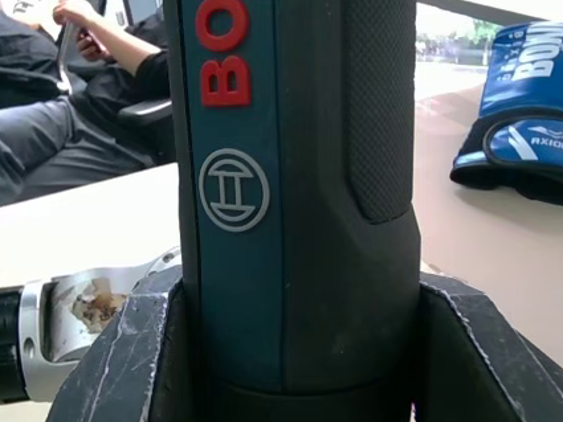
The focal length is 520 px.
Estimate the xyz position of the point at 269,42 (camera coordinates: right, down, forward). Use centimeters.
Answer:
(-0.1, -2.0, 6.4)

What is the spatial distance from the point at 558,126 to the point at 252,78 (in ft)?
1.723

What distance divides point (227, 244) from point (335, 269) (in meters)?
0.015

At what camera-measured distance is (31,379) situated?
0.743 feet

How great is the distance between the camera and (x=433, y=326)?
77 mm

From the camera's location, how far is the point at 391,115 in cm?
6.9

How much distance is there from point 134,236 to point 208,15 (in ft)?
1.527

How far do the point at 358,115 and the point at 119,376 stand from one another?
4.4cm

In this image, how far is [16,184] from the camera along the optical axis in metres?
1.117

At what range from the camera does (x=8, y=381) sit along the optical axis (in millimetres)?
225

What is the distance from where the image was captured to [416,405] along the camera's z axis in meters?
0.084

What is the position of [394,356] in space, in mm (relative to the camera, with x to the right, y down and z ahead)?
(17, 22, 78)

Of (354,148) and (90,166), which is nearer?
(354,148)

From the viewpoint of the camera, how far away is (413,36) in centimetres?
7.0

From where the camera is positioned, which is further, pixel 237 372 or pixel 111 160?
pixel 111 160

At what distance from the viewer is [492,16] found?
0.968m

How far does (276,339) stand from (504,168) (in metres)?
0.477

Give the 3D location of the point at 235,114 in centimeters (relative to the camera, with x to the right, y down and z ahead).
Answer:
(-0.6, -1.2, 6.7)

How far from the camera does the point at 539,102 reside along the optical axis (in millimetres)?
546

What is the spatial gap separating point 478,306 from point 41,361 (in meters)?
0.210
